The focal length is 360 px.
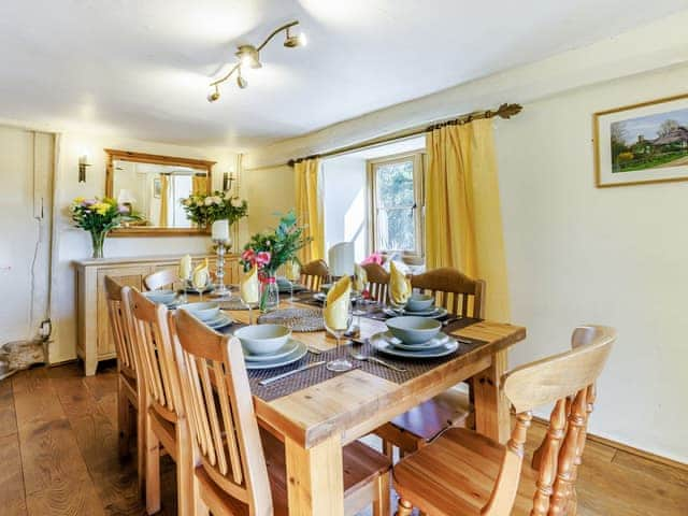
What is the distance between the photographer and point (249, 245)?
5.62 feet

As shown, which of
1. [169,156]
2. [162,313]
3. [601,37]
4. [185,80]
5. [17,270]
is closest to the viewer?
[162,313]

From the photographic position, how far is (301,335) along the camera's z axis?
4.63ft

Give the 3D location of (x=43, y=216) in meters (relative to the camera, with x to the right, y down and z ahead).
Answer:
(-2.64, -0.36, 3.15)

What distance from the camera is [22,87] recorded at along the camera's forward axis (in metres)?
2.30

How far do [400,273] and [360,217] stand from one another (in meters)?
2.31

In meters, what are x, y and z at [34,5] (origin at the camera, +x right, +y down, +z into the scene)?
(-1.29, -1.05, 1.50)

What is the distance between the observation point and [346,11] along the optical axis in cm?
157

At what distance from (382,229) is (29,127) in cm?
322

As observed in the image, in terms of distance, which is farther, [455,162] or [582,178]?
[455,162]

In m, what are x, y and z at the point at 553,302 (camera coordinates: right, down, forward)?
(1.24, 0.26, 2.13)

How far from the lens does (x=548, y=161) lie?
211cm

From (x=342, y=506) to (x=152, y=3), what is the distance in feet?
6.37

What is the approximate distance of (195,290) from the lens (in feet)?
7.22

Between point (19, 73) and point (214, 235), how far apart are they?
146 centimetres

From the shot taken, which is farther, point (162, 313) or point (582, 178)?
point (582, 178)

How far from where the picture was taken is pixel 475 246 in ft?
7.61

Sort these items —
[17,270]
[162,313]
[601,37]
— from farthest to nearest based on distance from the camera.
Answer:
[17,270] → [601,37] → [162,313]

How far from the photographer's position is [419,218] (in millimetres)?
3359

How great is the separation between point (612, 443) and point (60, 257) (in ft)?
14.1

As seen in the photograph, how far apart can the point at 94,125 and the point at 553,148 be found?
3544 millimetres

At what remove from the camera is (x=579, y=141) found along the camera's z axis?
6.52ft
